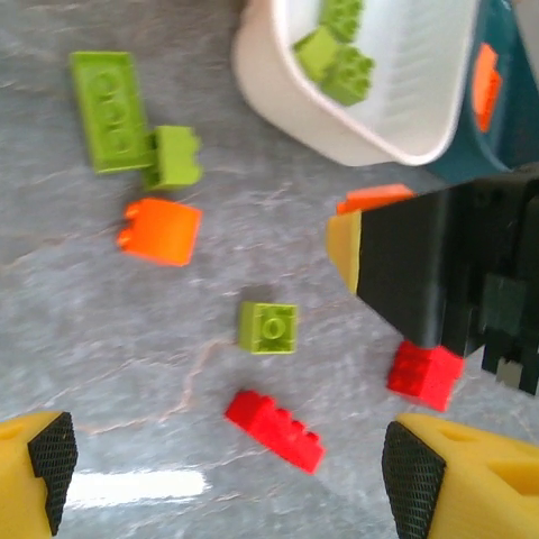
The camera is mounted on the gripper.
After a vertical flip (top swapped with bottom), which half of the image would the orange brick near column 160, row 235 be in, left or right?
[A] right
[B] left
B
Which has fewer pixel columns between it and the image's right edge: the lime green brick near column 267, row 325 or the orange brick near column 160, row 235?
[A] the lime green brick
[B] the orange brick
A
